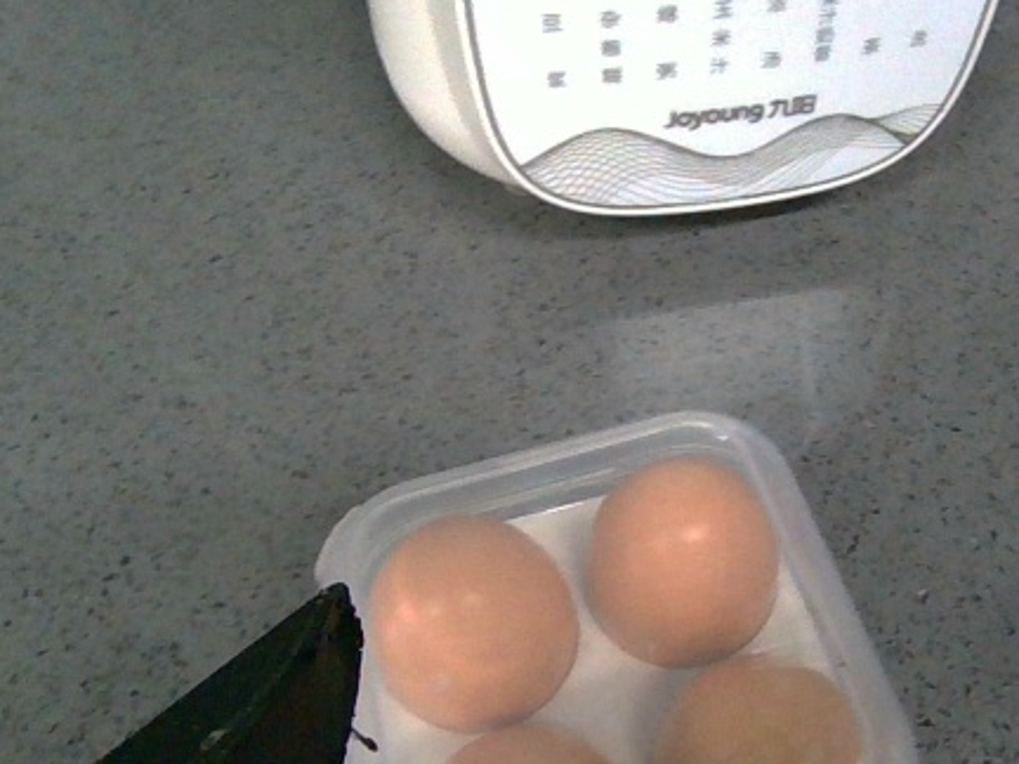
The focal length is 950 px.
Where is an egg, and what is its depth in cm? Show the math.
Location: (472, 609)
Endpoints: (447, 516), (499, 725)
Apparent size = √((499 − 447)² + (725 − 516)²) = 215 px
Real size ≈ 4.1 cm
Distance from the camera = focal length × real size / apparent size = 950 × 4.1 / 215 = 18.1 cm
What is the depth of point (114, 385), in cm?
28.4
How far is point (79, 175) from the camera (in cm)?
34.5
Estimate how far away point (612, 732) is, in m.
0.183
